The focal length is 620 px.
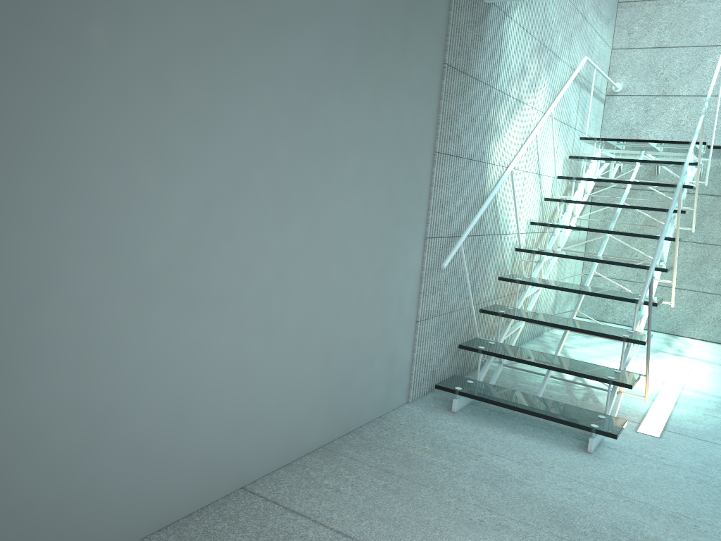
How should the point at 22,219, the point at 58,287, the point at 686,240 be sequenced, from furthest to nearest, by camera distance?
the point at 686,240 → the point at 58,287 → the point at 22,219

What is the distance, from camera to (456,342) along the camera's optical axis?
135 inches

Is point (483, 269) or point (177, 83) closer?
point (177, 83)

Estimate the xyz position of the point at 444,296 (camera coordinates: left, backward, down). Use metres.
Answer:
(-0.43, -3.21, 0.24)

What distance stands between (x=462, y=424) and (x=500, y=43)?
2020 mm

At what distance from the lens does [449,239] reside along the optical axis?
10.4ft

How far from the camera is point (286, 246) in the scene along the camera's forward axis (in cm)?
209

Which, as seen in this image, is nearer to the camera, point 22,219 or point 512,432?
point 22,219

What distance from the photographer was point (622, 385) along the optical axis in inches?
109

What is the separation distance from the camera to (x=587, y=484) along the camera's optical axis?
7.66 ft

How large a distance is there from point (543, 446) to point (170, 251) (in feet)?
5.95

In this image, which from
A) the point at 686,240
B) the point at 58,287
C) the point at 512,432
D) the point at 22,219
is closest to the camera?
the point at 22,219

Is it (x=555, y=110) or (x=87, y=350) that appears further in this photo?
(x=555, y=110)

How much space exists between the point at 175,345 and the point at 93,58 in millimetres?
777

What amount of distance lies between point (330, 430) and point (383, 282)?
648 mm

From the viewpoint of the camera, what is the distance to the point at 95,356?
5.01ft

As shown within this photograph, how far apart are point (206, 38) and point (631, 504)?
6.83ft

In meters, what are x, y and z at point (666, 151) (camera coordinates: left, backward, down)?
(-2.38, -4.86, -0.76)

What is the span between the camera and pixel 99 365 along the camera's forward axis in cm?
154

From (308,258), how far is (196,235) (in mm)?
533

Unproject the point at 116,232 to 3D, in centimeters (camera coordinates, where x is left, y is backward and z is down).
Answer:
(60, -153, -4)

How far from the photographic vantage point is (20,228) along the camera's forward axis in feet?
4.36

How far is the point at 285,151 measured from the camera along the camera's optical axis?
202 cm
